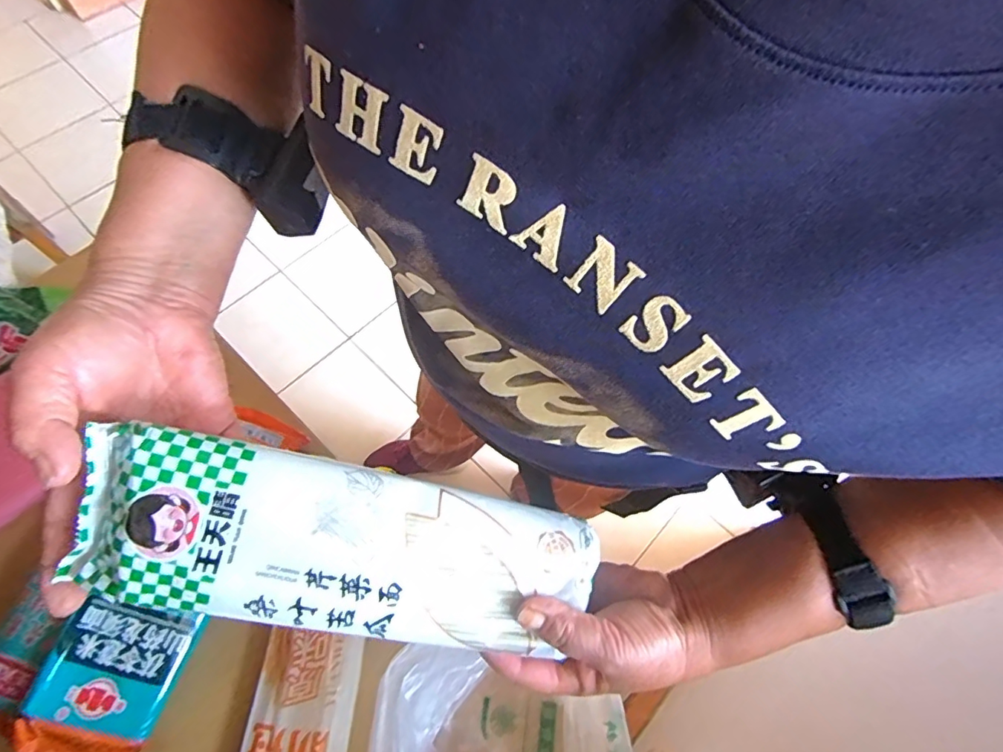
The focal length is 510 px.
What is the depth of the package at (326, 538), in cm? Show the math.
Endpoints: (77, 504), (592, 592)
Physical size ≈ 28.2 cm
Apparent size = √((592 - 77)² + (592 - 504)²) = 522 px
Depth = focal length × physical size / apparent size = 510 × 28.2 / 522 = 27.6 cm
